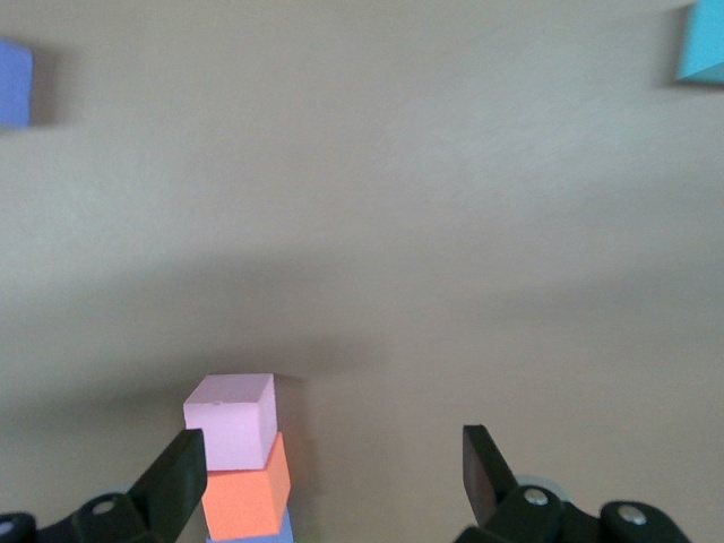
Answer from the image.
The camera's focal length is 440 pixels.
Along the approach direction, how far must the gripper still advance to reach the light blue block @ (x=18, y=79)? Tell me briefly.
About 211 millimeters.
Move the jaws to point at the light blue block @ (x=18, y=79): how far each way? Answer in a sentence.
Move 265 millimeters to the left and 193 millimeters up to align with the light blue block @ (x=18, y=79).
remaining fingertip advance to the purple block @ (x=232, y=407)? Tell me briefly.
Looks like 167 millimeters.
Could you work out the full three-part move from my fingertips to the orange block @ (x=244, y=502)? Answer in a sentence.
Go 81 millimeters to the left, 139 millimeters down and 161 millimeters forward.
left/right distance from the fingertips to the purple block @ (x=232, y=407)
Tell me briefly.
Estimate: 89 millimeters to the left.
